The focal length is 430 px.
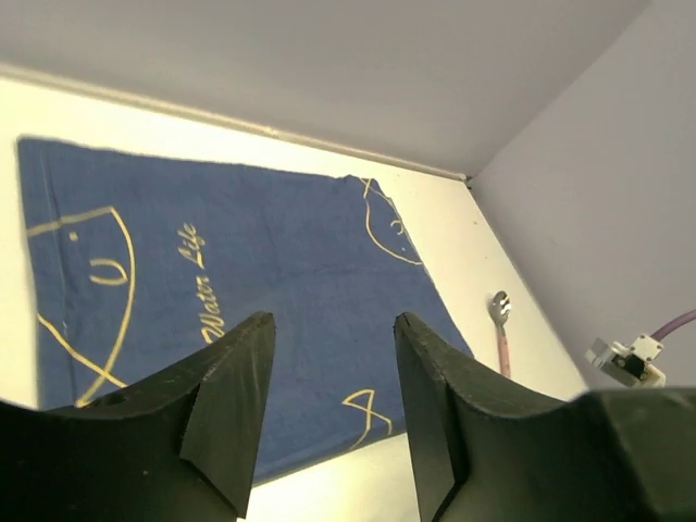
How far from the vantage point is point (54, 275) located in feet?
1.28

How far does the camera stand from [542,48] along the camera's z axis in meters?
0.78

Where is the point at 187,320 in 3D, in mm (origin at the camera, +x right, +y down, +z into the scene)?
(-168, 54, 435)

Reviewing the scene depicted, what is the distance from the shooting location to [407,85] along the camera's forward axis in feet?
2.47

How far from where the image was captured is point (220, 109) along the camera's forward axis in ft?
2.20

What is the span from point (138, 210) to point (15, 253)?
0.12 metres

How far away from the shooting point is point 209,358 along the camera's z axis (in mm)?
97

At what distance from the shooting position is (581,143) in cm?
85.5

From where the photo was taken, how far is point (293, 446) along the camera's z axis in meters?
0.41

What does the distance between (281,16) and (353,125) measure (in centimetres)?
24.8

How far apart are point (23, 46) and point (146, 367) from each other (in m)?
0.43

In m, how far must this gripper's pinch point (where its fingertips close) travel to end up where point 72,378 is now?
0.32

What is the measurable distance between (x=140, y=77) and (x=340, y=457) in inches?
22.10

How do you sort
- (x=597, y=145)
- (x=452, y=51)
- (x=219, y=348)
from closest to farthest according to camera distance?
(x=219, y=348) < (x=452, y=51) < (x=597, y=145)

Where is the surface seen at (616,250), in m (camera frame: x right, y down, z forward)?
(0.502, -0.031, 0.799)

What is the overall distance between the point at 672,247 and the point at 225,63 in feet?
2.60

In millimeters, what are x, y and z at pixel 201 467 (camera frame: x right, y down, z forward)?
(-28, 37, 79)

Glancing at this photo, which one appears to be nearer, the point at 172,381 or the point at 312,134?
the point at 172,381

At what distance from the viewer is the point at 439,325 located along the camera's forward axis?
2.120 ft

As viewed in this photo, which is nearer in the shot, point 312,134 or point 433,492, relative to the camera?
point 433,492

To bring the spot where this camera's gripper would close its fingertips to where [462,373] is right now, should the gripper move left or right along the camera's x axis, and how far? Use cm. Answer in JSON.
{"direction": "right", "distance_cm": 2.9}

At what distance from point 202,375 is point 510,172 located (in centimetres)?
101.0

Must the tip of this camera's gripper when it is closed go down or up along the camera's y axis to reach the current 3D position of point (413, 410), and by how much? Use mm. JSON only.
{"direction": "down", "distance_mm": 21}

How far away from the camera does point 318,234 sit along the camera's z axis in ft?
2.02

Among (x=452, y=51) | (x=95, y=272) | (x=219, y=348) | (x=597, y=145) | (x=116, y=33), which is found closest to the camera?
(x=219, y=348)

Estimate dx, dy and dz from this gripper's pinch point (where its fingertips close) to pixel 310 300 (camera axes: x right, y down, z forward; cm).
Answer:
(-4.5, 2.6, 38.4)

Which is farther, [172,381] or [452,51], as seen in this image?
[452,51]
